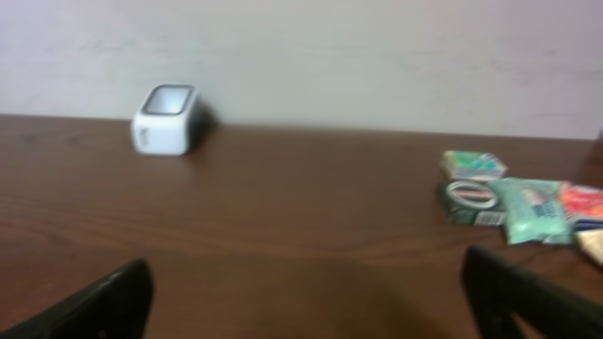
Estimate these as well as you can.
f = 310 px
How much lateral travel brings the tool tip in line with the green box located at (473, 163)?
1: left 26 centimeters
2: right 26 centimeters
2
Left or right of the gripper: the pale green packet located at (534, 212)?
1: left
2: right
2
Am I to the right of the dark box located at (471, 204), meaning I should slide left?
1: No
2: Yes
1
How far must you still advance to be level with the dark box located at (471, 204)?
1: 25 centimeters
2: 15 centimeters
1
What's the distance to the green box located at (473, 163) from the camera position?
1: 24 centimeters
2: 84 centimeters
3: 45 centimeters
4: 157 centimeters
3
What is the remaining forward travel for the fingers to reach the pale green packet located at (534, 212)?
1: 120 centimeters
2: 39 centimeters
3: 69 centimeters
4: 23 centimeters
4
